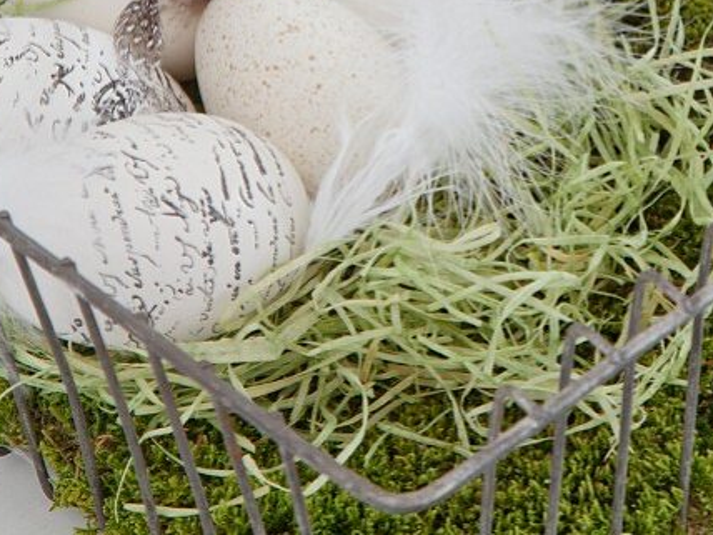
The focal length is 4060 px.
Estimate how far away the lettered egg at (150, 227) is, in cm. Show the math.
Opposite edges: (25, 229), (307, 227)
Real size ≈ 6.2 cm
Size in the image = √((307 - 25)² + (229 - 227)²) = 282 px
Depth = focal length × real size / size in the image = 4060 × 6.2 / 282 = 89.3 cm
